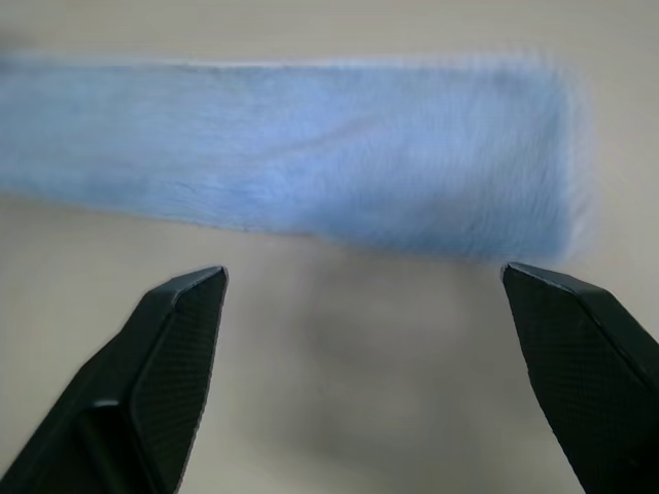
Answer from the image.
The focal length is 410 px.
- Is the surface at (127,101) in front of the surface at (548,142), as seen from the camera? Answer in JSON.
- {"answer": false}
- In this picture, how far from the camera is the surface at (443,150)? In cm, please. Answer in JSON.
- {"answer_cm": 16.8}
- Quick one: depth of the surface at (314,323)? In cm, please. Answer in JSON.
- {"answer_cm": 13.3}
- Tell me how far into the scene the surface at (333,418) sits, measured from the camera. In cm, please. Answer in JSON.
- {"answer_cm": 11.0}
